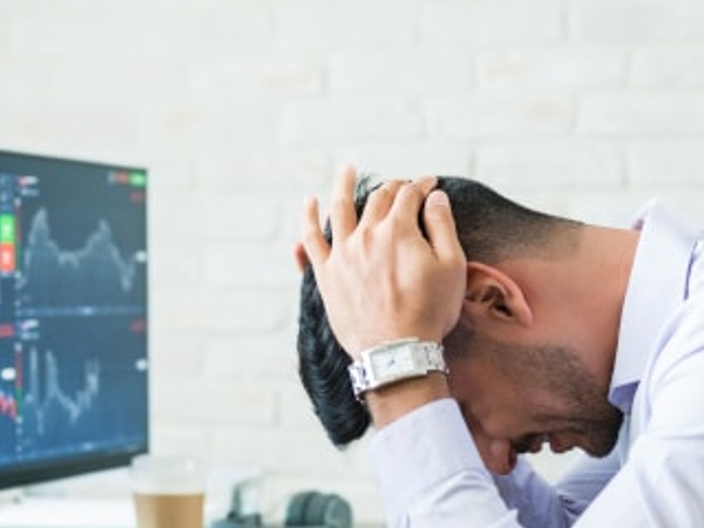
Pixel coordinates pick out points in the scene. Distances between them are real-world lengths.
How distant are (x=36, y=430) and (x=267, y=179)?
1041 millimetres

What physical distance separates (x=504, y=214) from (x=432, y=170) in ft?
4.55

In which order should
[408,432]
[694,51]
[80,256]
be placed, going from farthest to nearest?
[694,51]
[80,256]
[408,432]

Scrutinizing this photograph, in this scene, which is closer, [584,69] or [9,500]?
[9,500]

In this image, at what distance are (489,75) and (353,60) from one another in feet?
0.77

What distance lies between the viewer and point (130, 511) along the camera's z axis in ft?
7.15

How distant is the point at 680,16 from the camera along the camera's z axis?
2755 mm

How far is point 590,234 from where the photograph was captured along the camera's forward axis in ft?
4.66

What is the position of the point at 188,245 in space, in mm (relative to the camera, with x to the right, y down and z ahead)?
(-286, -32, 2894)

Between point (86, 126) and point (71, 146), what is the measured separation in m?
0.05

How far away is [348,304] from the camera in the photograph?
4.52 feet

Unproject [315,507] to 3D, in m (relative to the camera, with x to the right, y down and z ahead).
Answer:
(-0.05, 0.31, 2.13)

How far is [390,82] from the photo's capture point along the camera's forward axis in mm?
2836

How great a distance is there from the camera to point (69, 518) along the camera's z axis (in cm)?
215

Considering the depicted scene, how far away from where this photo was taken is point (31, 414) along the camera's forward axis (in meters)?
1.90

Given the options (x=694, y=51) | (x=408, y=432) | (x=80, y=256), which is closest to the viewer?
(x=408, y=432)

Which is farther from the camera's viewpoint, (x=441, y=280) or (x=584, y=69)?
(x=584, y=69)

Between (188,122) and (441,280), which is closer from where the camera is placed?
(441,280)

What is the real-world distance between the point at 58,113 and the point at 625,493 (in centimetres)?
198

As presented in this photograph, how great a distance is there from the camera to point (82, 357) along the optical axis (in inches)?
78.7

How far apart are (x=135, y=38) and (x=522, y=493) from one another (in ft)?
5.04

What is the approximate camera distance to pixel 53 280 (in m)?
1.94

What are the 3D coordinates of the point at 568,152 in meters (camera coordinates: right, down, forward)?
(0.36, -0.18, 2.78)
